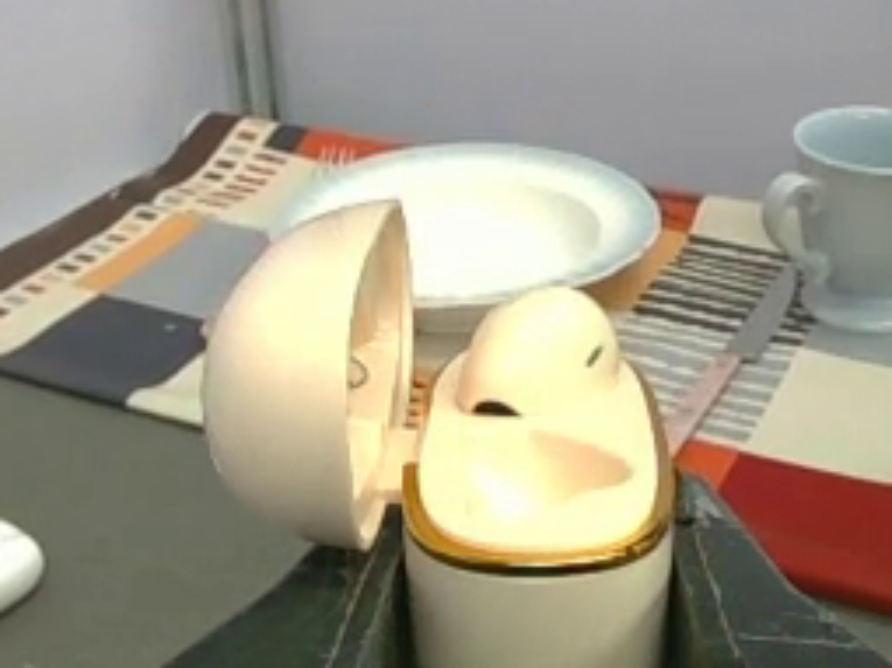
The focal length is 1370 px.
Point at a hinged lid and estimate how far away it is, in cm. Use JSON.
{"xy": [309, 358], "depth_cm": 10.5}
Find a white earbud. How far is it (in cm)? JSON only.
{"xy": [540, 351], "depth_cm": 12.8}
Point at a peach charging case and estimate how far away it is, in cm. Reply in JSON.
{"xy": [540, 508], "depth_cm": 11.0}
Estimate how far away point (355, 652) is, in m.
0.096
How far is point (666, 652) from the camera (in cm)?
11.6
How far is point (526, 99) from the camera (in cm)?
91.3
